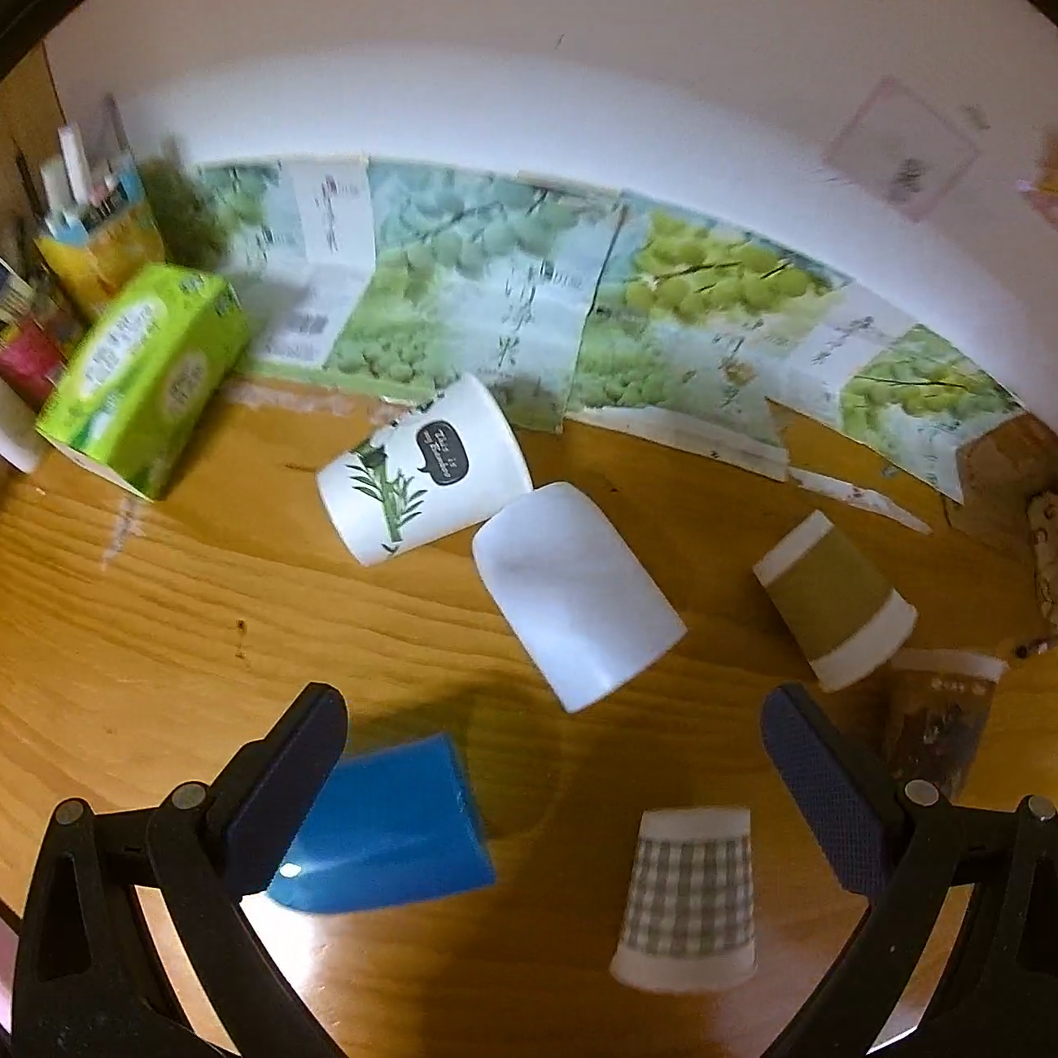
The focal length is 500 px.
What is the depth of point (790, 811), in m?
0.235
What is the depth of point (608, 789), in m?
0.226
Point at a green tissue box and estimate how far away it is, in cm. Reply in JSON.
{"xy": [189, 321], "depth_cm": 19.9}
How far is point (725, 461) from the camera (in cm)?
29.6
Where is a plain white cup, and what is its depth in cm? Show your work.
Pixel: (587, 611)
Edge pixels: (514, 501), (631, 677)
Size in the image = √((631 - 514)² + (677 - 501)²) = 211 px
Real size ≈ 8.8 cm
Depth = focal length × real size / size in the image = 500 × 8.8 / 211 = 20.9 cm
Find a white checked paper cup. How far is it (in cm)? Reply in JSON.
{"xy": [691, 931], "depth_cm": 15.5}
